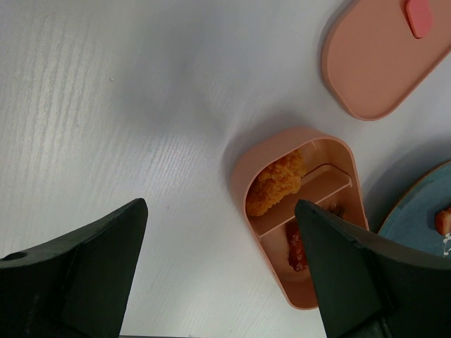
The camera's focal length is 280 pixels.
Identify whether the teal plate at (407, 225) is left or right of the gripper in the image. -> right
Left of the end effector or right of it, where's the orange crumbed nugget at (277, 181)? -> right
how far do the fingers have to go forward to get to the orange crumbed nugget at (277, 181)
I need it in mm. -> 50
